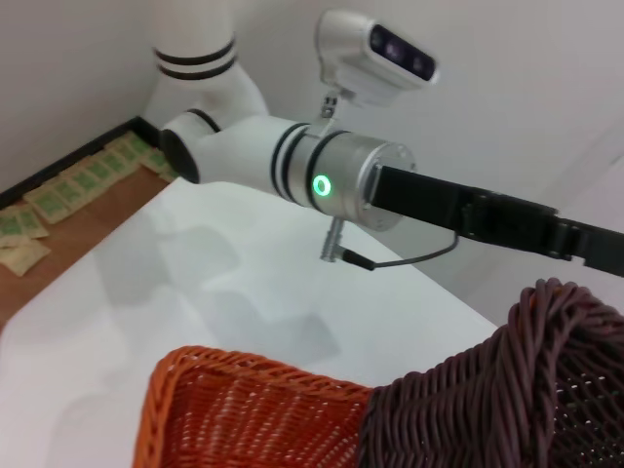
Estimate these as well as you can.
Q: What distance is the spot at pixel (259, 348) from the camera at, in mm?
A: 541 millimetres
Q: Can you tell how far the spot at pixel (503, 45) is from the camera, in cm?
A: 132 centimetres
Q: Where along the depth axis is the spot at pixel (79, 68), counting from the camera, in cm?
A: 136 centimetres
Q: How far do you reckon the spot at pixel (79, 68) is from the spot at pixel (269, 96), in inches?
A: 19 inches
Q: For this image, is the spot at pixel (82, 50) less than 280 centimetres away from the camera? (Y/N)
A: Y
